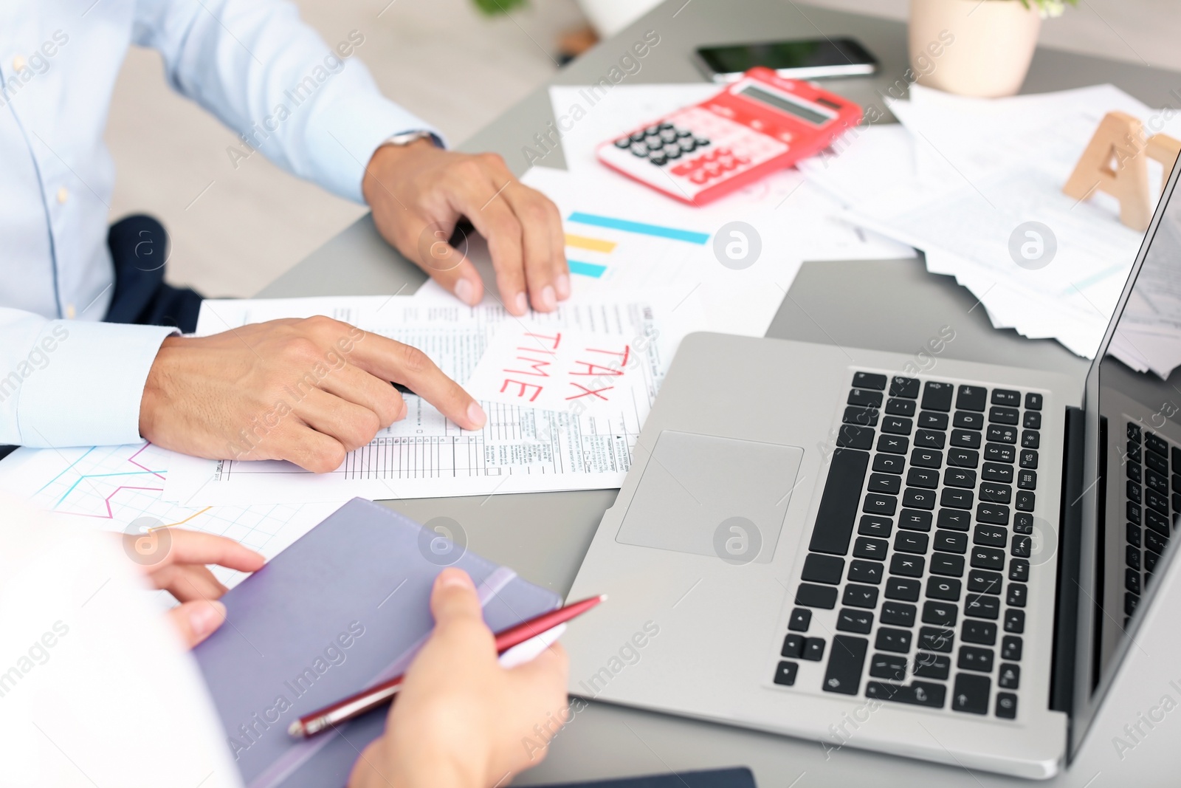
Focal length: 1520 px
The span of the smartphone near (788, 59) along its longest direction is 134 mm.
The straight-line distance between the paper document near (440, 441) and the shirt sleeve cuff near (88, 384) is 184 mm.
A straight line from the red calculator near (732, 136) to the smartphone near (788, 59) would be 143 mm long.
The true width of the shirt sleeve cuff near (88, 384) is 94 mm.
